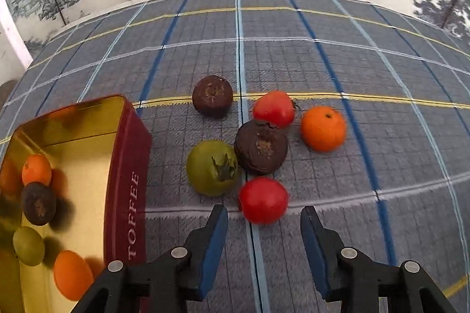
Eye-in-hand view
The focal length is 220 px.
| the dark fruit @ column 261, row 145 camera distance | 14.9 centimeters. |
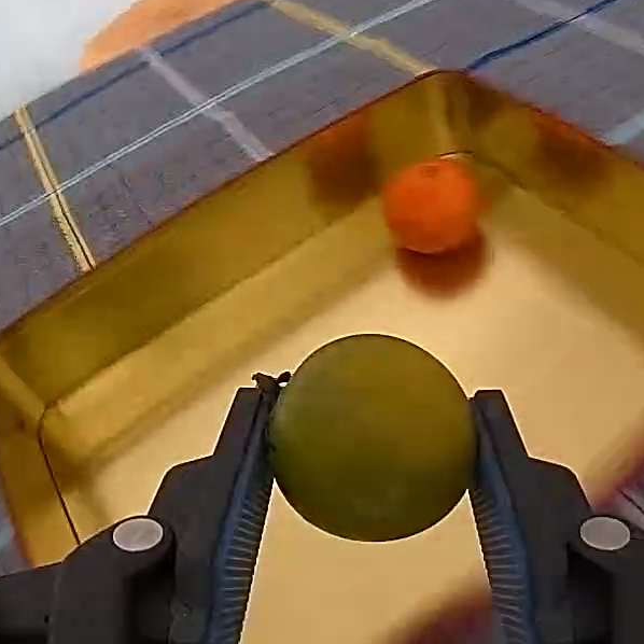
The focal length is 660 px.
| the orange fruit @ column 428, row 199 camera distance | 25.8 centimeters. |
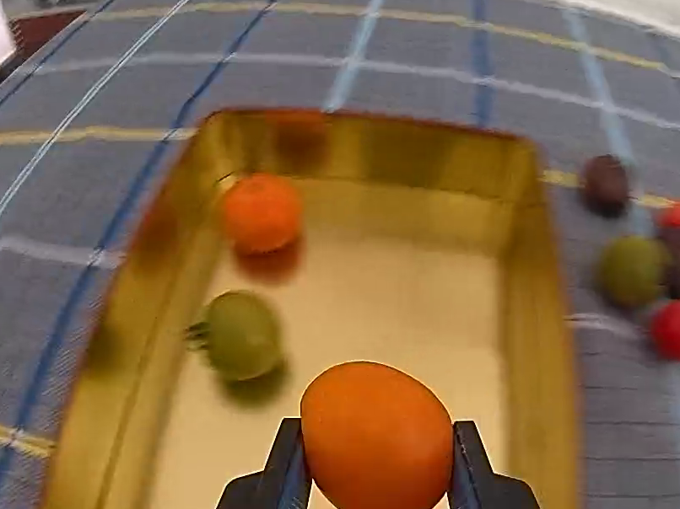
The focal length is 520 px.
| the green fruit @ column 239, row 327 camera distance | 19.7 centimeters. |
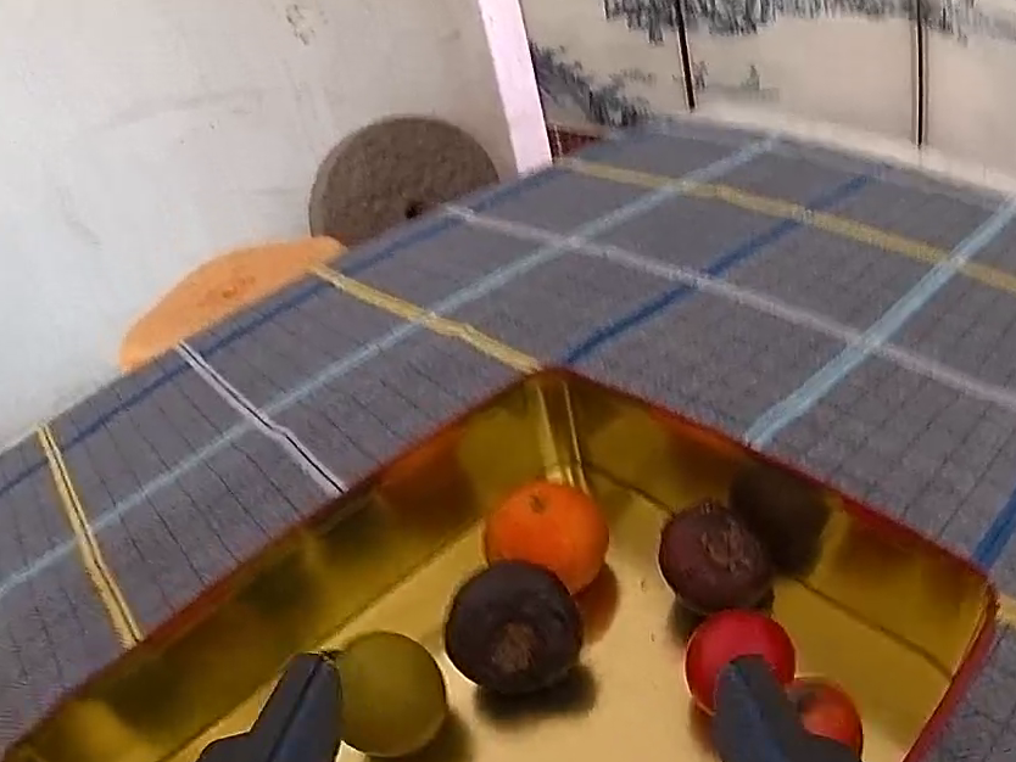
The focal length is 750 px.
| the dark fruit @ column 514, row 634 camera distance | 20.7 centimeters. |
